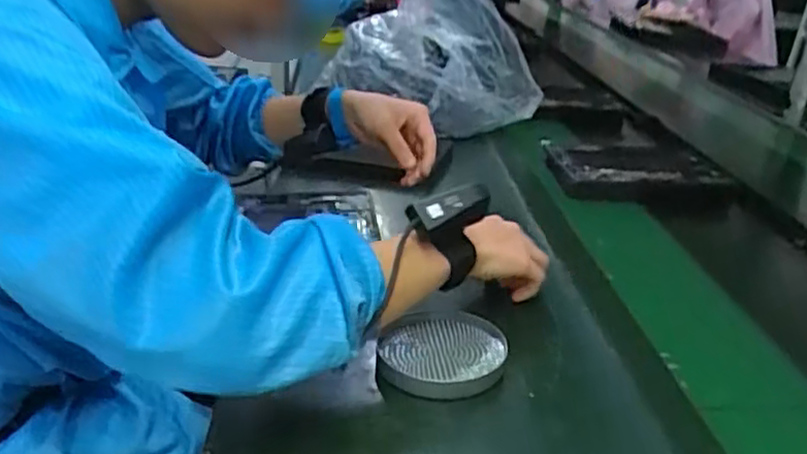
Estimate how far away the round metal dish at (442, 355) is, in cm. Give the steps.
Opposite edges: (377, 355), (508, 355)
Actual size ≈ 11.8 cm
Size in the image = 508 - 377 = 131 px
Focal length ≈ 700 px
Distance from the camera = focal length · actual size / size in the image = 700 · 11.8 / 131 = 63.1 cm
